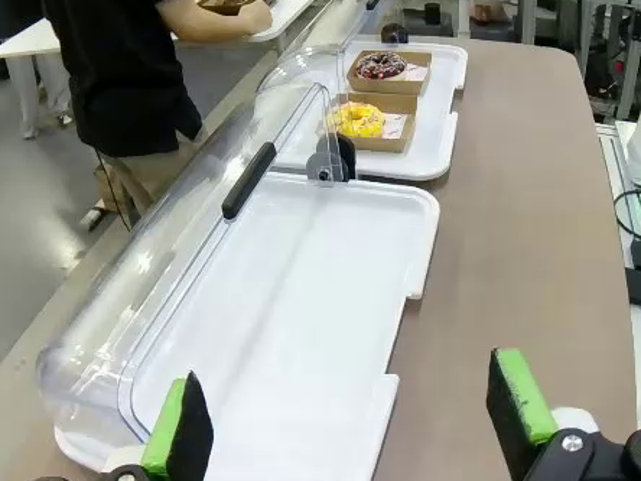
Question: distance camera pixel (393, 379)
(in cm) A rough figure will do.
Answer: 49 centimetres.

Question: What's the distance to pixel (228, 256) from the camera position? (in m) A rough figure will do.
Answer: 0.62 metres.

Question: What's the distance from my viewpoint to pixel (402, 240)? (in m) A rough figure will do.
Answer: 0.65 metres.

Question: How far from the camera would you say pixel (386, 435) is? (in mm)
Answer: 459 millimetres.

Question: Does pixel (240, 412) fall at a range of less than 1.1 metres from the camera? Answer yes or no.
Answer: Yes.

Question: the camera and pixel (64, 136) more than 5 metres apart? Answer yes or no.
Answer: No.

